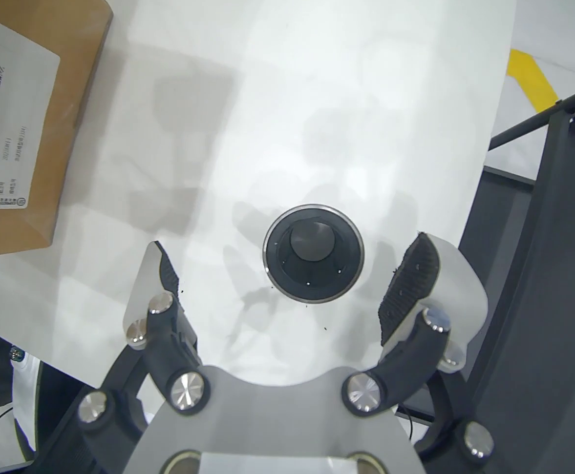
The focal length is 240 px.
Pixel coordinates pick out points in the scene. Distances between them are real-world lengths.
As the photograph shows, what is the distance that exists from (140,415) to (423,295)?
10.0 centimetres

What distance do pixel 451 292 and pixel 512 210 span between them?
0.834 m

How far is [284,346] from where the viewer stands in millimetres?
197

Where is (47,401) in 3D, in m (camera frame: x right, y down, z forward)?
(-0.622, 0.426, 0.538)

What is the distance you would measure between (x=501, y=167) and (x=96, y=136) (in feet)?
3.265

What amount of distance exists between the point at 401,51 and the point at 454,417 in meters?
0.219

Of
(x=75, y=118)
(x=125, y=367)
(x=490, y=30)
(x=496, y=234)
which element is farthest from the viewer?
(x=496, y=234)

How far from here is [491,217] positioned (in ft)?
2.138

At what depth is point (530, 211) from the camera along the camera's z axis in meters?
0.340

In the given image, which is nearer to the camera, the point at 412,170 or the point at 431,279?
the point at 431,279

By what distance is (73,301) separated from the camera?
0.221m

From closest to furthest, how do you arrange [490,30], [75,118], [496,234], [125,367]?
[125,367] < [490,30] < [75,118] < [496,234]

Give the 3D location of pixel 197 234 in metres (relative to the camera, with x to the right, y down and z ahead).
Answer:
(-0.078, -0.002, 0.198)

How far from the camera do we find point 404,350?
2.76 inches

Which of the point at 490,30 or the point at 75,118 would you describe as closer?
the point at 490,30

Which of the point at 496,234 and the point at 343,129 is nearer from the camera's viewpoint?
the point at 343,129

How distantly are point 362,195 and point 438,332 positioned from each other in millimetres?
122

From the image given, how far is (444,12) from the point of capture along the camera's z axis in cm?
15.6

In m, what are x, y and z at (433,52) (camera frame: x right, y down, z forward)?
(0.108, -0.136, 0.160)

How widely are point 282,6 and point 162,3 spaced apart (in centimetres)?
10.9

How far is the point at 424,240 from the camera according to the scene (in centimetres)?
9.3

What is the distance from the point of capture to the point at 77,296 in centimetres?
22.0

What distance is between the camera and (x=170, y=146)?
0.194m
